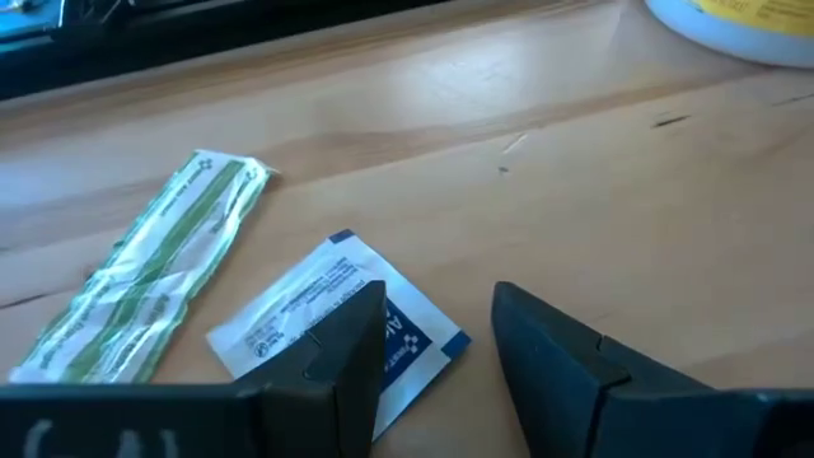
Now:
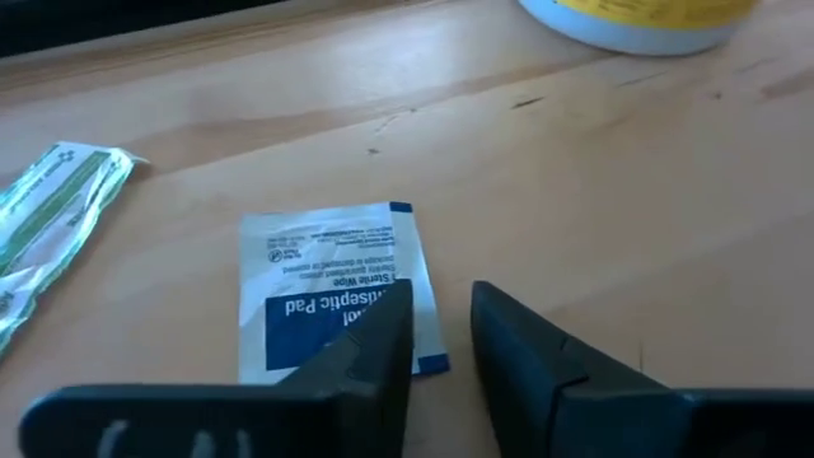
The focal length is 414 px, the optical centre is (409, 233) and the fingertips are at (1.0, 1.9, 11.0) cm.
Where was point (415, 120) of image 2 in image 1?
[546, 137]
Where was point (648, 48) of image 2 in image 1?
[810, 61]
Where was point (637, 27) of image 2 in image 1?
[800, 37]
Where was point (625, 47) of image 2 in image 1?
[781, 60]
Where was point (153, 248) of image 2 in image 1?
[288, 259]
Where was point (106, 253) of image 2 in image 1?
[246, 261]
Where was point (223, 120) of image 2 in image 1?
[348, 132]
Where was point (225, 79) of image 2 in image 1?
[351, 90]
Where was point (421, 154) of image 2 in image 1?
[553, 174]
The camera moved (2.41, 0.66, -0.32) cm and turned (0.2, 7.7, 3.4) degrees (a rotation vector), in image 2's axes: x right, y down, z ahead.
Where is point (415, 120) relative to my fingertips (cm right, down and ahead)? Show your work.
Match in image 1: (546, 137)
Lens distortion: small
With the camera's turn undone = (546, 137) rotated by (-0.2, -7.7, -3.4) degrees = (481, 136)
Shift in x = 481 - 415 = 66 px
Pixels from centre = 481 - 409 = 72 px
Depth = (focal length · move right - pixels from centre · move ahead) / shift = (414 · 2.41 - 72 · (-0.32)) / 66 = (997.74 - (-23.04)) / 66 = 1020.78 / 66 = 15.5 cm
Right of the camera = (x - centre x) · depth / focal length = (415 - 409) · 15.5 / 414 = 0.2 cm
Down from the camera = (y - centre y) · depth / focal length = (120 - 233) · 15.5 / 414 = -4.2 cm
Offset = (right, down, depth) - fingertips = (0.2, -4.2, 15.5) - (1.0, 1.9, 11.0) = (-0.8, -6.1, 4.5) cm
If I closed now, would that point be between the fingertips? no
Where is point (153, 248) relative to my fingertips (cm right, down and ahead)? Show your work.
Match in image 1: (288, 259)
Lens distortion: small
With the camera's turn undone = (288, 259) rotated by (-0.2, -7.7, -3.4) degrees = (227, 271)
Shift in x = 227 - 153 = 74 px
Pixels from centre = 227 - 409 = -182 px
Depth = (focal length · move right - pixels from centre · move ahead) / shift = (414 · 2.41 - (-182) · (-0.32)) / 74 = (997.74 - 58.24) / 74 = 939.5 / 74 = 12.7 cm
Right of the camera ≈ -8.0 cm
Down from the camera ≈ 0.5 cm
Offset = (right, down, depth) - fingertips = (-8.0, 0.5, 12.7) - (1.0, 1.9, 11.0) = (-9.0, -1.4, 1.7) cm
If I closed now, would that point be between the fingertips? no
